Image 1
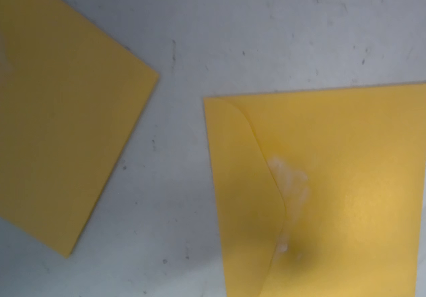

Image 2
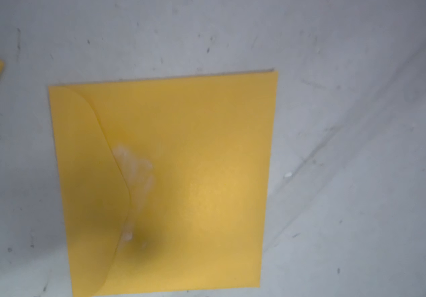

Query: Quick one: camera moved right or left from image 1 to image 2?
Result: Right.
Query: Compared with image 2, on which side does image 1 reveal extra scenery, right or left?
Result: Left.
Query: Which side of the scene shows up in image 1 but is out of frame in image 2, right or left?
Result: Left.
